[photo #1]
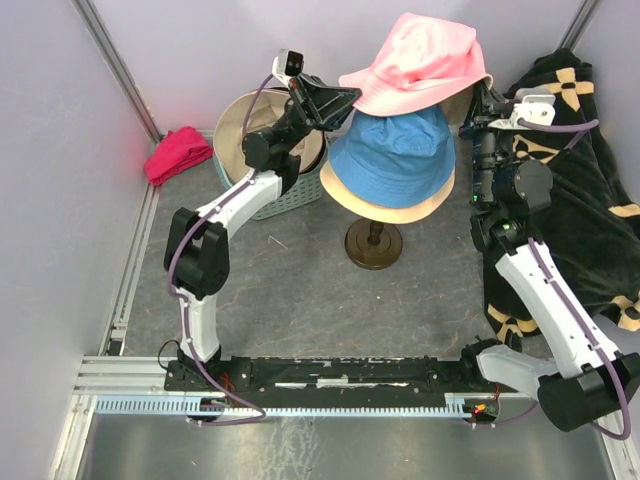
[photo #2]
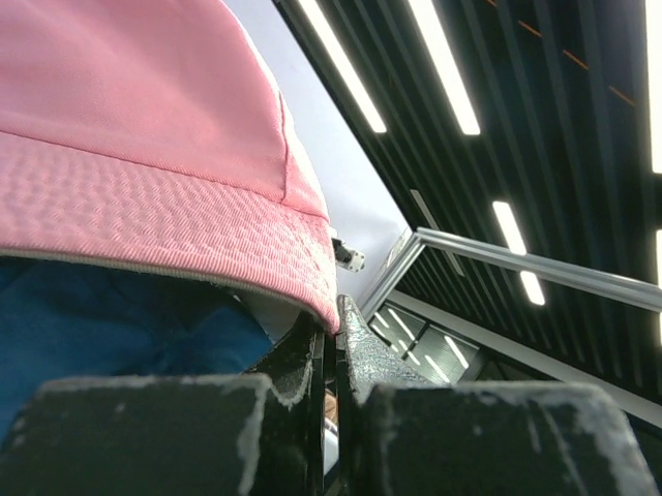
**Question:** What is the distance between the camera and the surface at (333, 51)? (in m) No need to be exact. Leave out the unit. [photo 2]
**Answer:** 2.6

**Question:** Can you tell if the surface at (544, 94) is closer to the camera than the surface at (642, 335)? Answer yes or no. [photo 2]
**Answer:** yes

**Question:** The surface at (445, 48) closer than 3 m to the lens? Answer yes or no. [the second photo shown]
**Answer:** yes

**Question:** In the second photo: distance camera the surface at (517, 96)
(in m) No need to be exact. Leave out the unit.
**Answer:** 2.0

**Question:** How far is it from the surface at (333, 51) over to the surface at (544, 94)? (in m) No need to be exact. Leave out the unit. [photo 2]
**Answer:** 1.3

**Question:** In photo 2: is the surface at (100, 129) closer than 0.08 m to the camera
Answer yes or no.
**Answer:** no

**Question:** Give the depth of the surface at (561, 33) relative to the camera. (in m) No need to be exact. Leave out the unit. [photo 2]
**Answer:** 1.6

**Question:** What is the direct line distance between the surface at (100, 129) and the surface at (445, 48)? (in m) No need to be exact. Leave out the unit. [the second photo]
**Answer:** 2.2

